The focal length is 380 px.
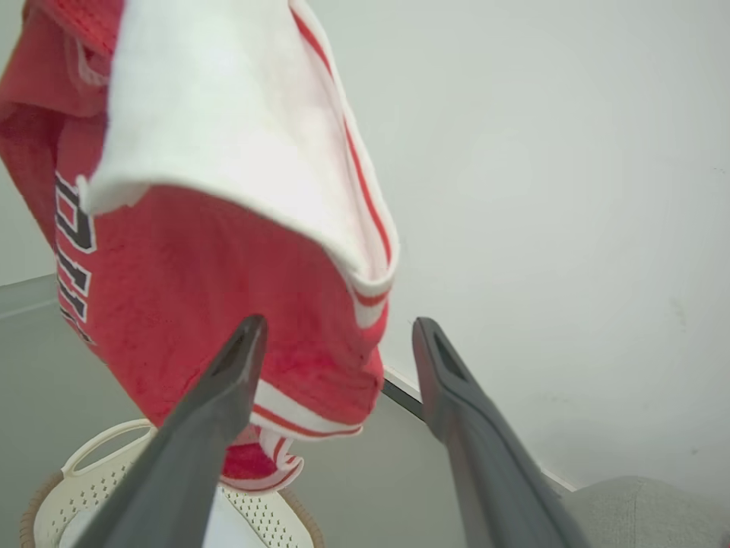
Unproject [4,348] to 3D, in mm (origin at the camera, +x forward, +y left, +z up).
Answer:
(566, 616, -125)

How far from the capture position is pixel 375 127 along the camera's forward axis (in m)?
0.726

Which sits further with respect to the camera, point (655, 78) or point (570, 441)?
point (570, 441)

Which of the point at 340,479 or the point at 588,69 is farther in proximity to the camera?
the point at 340,479

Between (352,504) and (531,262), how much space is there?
491 mm

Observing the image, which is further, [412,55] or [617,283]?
[412,55]

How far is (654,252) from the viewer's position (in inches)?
20.23

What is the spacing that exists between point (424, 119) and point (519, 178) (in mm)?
195

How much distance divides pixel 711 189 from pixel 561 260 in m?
0.191

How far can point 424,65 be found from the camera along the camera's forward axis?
649mm

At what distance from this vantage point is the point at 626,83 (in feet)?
1.645

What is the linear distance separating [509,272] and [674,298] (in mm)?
220

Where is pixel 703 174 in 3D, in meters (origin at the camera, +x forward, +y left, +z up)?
(0.472, -0.419, 0.123)

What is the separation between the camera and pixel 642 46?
48.5cm

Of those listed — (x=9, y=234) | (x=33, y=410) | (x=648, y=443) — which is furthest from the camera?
(x=9, y=234)

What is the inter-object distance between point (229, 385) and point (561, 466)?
2.432 feet

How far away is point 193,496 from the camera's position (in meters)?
0.060

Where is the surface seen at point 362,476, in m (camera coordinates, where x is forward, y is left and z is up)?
(0.627, 0.007, -0.357)

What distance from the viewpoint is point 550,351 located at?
0.615 metres

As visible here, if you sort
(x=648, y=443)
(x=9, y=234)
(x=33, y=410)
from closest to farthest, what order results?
(x=33, y=410), (x=648, y=443), (x=9, y=234)

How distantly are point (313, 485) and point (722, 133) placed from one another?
73.6cm

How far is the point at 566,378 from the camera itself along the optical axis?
0.607 metres

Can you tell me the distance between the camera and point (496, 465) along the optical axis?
2.52 inches
